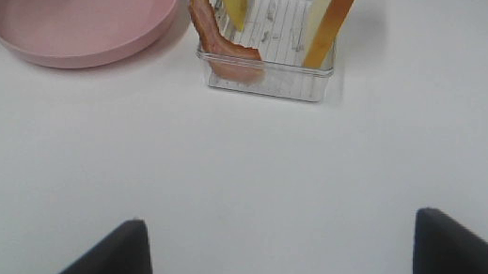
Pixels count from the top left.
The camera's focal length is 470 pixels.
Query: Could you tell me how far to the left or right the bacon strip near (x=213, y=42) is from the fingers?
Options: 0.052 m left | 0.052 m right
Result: 0.052 m left
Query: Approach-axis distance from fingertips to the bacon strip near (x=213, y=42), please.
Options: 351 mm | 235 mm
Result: 351 mm
